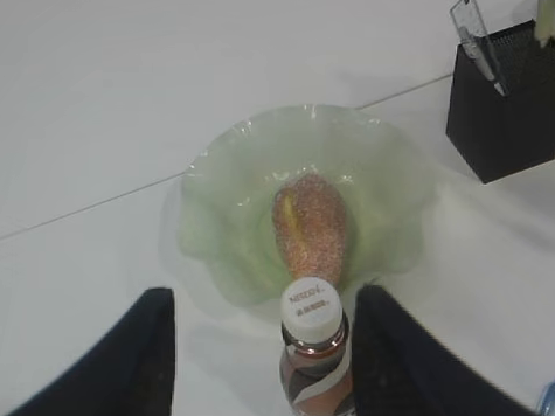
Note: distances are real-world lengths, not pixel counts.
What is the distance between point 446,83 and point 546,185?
6.11 inches

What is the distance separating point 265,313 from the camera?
48.7cm

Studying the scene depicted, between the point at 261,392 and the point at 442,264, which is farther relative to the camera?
the point at 442,264

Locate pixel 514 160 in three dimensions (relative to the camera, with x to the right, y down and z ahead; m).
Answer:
(0.209, -0.042, 0.520)

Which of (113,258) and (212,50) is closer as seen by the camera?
(113,258)

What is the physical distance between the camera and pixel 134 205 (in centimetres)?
57.8

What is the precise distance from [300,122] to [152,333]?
471 mm

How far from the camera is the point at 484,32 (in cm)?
48.3

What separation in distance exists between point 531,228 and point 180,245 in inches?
11.65

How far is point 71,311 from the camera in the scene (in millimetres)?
515

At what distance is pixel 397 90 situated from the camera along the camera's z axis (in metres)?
0.621

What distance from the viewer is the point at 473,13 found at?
1.534 feet

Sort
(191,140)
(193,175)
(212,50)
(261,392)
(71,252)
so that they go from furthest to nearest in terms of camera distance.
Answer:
(212,50) > (191,140) > (71,252) > (193,175) > (261,392)

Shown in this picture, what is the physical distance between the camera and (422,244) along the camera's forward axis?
507mm

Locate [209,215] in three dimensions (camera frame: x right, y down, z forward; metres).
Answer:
(-0.061, 0.007, 0.513)

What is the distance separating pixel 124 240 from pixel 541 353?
36.7 cm

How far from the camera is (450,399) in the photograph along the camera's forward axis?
3.15 inches

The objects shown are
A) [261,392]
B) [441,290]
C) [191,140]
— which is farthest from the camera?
[191,140]

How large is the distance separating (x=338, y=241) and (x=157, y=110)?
307mm

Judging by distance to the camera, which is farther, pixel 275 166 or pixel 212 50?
pixel 212 50

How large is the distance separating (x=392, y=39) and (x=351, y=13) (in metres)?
0.074

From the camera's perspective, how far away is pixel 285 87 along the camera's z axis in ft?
2.131

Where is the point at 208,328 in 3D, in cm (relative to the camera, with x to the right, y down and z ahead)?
(-5.8, 10.1, 48.6)
